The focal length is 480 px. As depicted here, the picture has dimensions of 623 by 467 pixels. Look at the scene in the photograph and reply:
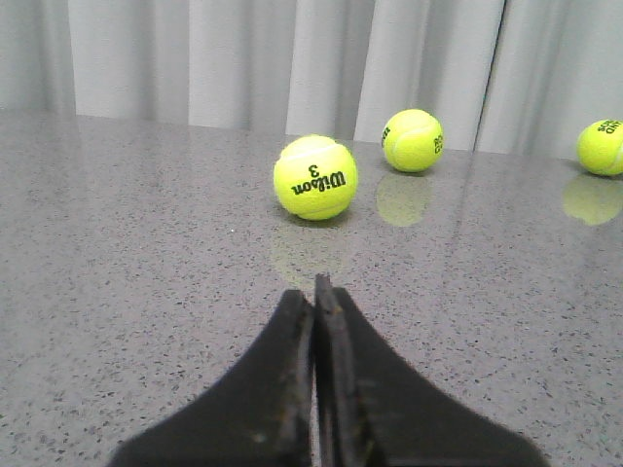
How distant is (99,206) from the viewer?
42.1 cm

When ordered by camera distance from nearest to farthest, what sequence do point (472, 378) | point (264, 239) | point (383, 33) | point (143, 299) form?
point (472, 378) → point (143, 299) → point (264, 239) → point (383, 33)

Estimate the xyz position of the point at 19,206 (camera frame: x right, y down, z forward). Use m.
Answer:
(-0.250, -0.004, 0.412)

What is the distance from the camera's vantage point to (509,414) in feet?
0.72

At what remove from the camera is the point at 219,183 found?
491 millimetres

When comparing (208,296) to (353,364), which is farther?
(208,296)

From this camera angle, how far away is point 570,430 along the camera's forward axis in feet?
0.70

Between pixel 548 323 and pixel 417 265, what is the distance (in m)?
0.09

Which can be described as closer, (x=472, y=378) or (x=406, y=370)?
(x=406, y=370)

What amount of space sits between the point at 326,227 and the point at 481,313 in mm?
150

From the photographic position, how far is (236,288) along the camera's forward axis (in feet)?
1.00

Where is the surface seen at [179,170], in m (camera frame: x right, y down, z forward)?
(-0.146, -0.045, 0.525)

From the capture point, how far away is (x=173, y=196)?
0.45 meters

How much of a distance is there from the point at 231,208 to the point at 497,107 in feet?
1.33

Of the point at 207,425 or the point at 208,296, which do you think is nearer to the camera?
the point at 207,425

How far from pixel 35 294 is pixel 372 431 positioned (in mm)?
286

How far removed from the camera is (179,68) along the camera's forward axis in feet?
2.24

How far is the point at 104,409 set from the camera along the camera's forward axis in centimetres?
21.0

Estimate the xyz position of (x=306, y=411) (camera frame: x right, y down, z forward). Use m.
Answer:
(-0.001, 0.034, 0.082)

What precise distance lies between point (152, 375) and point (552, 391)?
0.19 metres

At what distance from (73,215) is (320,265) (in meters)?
0.22

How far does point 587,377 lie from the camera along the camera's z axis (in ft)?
0.80

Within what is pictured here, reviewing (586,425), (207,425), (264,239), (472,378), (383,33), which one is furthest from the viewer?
(383,33)
